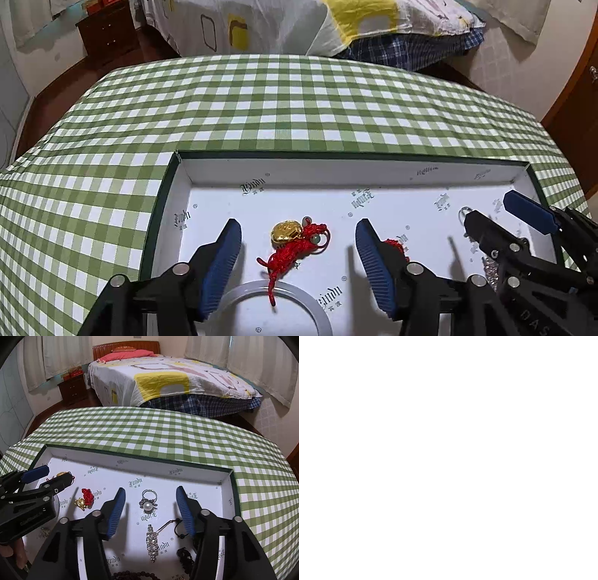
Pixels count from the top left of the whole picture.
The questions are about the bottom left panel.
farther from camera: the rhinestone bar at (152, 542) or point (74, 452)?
point (74, 452)
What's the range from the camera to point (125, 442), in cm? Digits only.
22.0
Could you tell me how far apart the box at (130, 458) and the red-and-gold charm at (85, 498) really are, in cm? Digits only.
8.1
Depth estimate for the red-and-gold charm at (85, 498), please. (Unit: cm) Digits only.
13.2
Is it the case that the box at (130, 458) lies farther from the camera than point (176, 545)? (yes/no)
yes
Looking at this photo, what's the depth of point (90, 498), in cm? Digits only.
13.5
